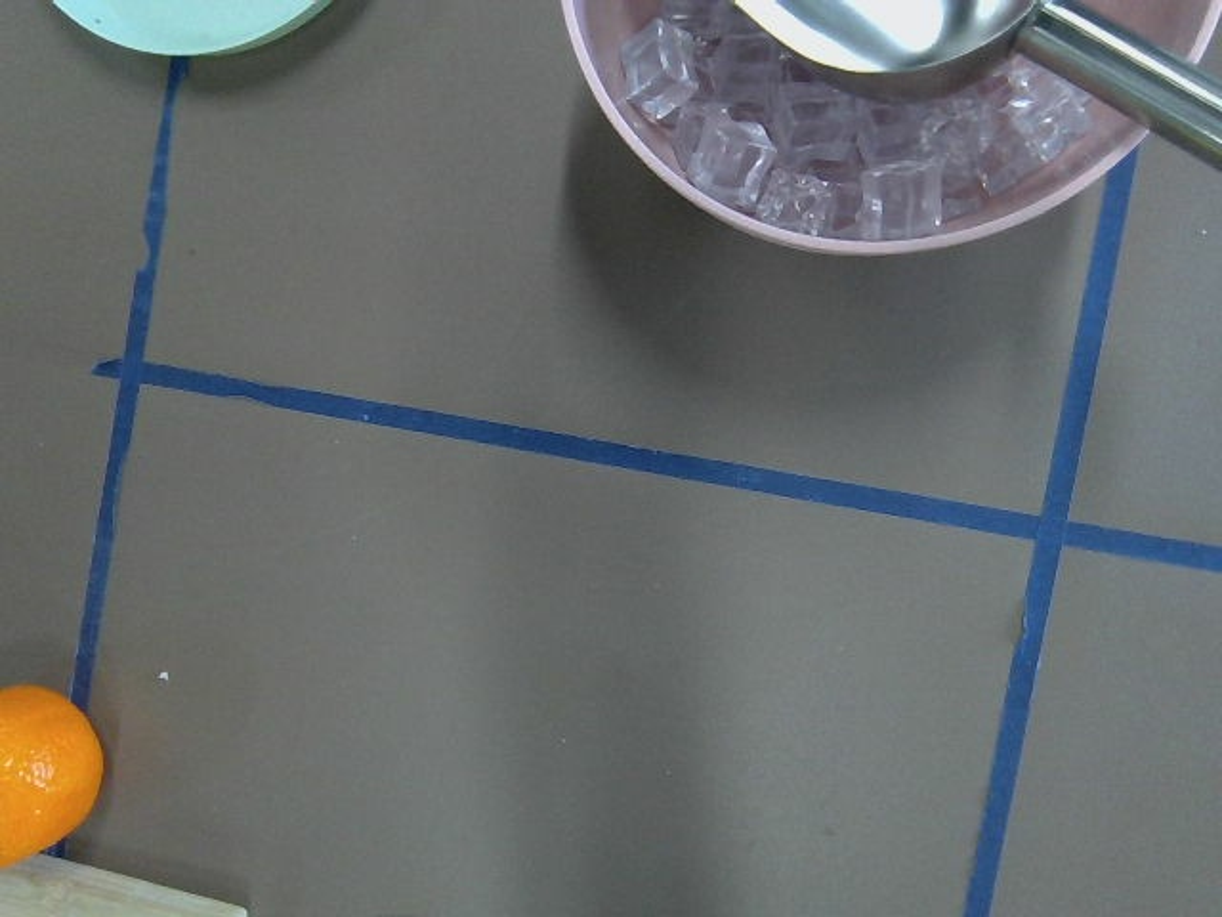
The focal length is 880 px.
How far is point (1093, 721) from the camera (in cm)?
35.2
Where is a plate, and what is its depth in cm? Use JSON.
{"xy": [128, 29], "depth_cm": 38.5}
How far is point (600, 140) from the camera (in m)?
0.374
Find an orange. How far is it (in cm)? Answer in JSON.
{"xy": [48, 740], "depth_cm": 37.2}
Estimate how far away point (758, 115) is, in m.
0.315
